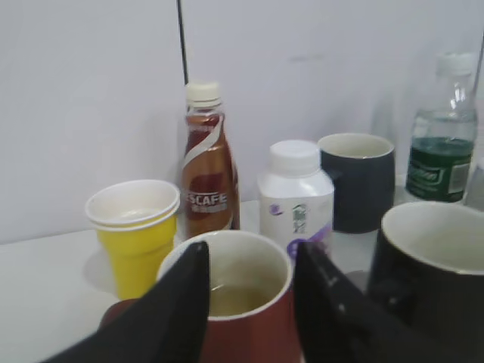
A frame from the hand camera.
three-part end effector move to the cup at pixel (246, 336) = left by 0.0 in / down by 2.6 in / forward by 1.5 in
